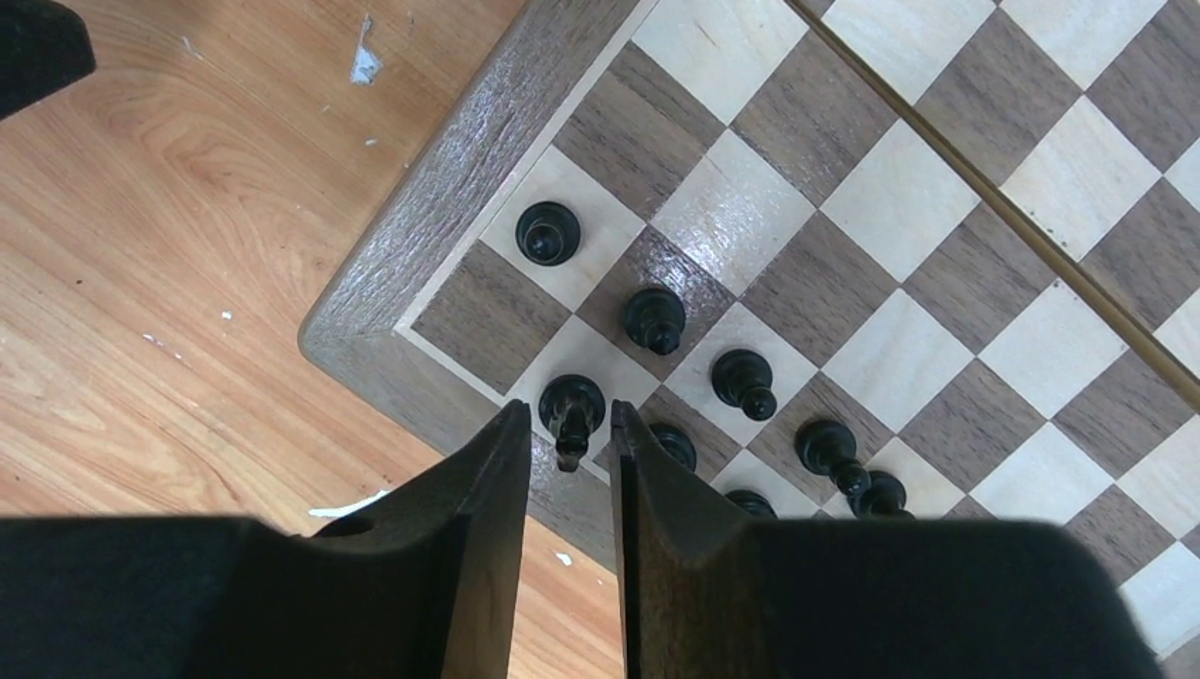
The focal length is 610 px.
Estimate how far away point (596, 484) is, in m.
0.173
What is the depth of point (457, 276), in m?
0.155
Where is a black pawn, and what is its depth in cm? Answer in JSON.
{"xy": [739, 375], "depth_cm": 15.7}
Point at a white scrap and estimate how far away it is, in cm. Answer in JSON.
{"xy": [368, 64], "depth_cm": 16.6}
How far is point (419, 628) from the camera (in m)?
0.057
